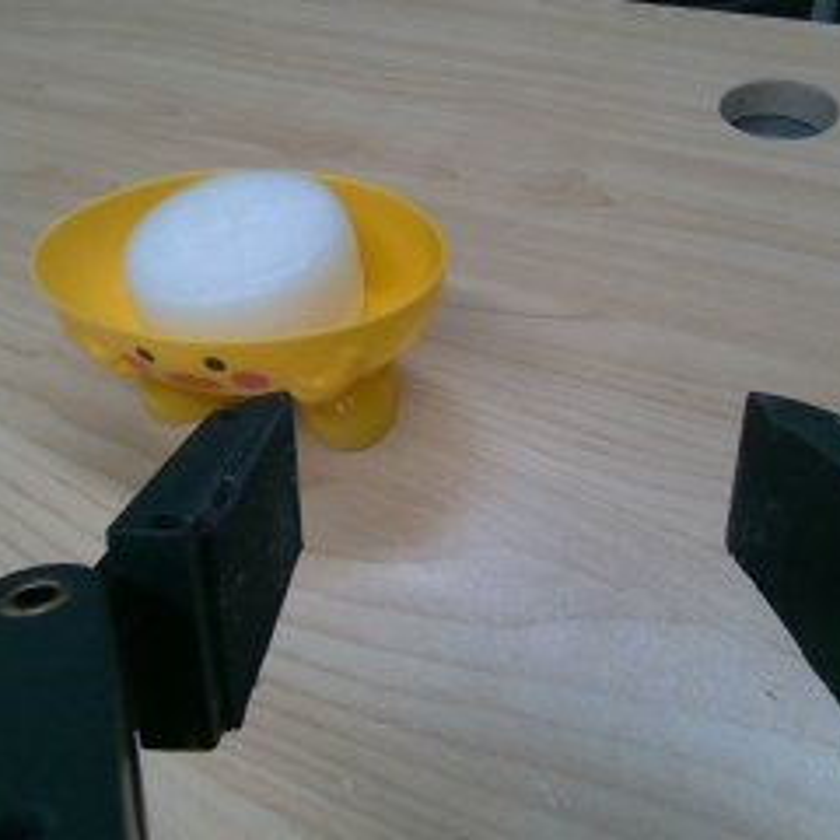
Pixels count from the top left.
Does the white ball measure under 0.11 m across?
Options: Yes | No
Yes
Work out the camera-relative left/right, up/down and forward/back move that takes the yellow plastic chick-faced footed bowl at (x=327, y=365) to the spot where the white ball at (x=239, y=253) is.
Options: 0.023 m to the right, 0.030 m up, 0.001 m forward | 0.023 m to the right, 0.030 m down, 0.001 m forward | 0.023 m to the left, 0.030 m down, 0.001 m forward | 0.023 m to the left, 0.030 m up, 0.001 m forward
0.023 m to the left, 0.030 m up, 0.001 m forward
